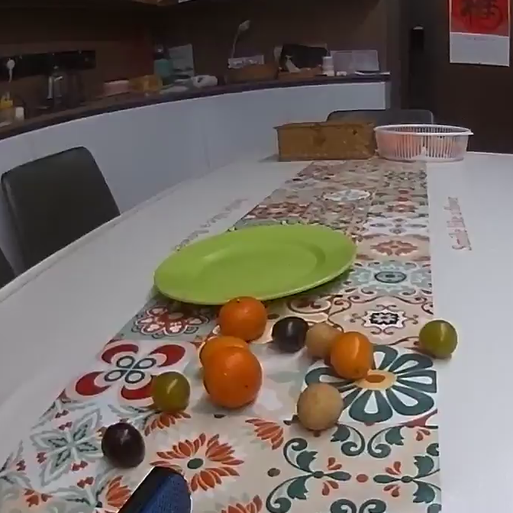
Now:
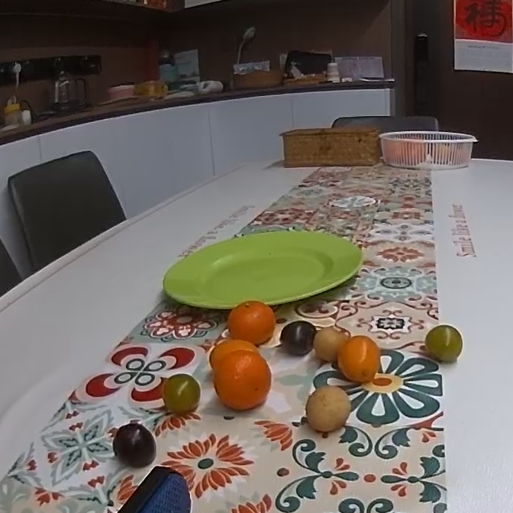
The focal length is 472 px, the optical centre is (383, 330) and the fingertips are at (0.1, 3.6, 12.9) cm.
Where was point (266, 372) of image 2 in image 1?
[257, 369]
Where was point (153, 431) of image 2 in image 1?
[143, 431]
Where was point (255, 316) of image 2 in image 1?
[246, 311]
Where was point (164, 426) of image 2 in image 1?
[154, 425]
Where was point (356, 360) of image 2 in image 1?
[348, 356]
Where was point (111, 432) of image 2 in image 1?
[100, 431]
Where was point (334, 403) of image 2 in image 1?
[326, 401]
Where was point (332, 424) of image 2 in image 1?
[324, 422]
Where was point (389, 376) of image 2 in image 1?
[382, 373]
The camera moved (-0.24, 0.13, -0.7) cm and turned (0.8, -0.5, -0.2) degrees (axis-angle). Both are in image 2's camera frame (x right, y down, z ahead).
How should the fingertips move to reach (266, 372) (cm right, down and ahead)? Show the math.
Same point in image 1: (257, 369)
Lens distortion: small
Corrected for the turn = (257, 369) rotated by (-0.8, 0.5, 0.2) degrees = (261, 375)
Shift in x = 261 − 266 = -5 px, too small to triangulate
Depth by eye ≈ 30.5 cm
Right of the camera ≈ -7.7 cm
Down from the camera ≈ 2.8 cm
Offset = (right, down, depth) − fingertips = (-7.7, 2.8, 30.5) − (0.1, 3.6, 12.9) = (-7.8, -0.8, 17.6) cm
Would the fingertips close on that exact spot? no
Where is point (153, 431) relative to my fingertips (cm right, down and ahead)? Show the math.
Same point in image 1: (143, 431)
Lens distortion: too large to triangulate
Depth by eye ≈ 28.5 cm
Right of the camera ≈ -15.4 cm
Down from the camera ≈ 6.8 cm
Offset = (right, down, depth) − fingertips = (-15.4, 6.8, 28.5) − (0.1, 3.6, 12.9) = (-15.5, 3.2, 15.6) cm
Would the fingertips close on that exact spot? no
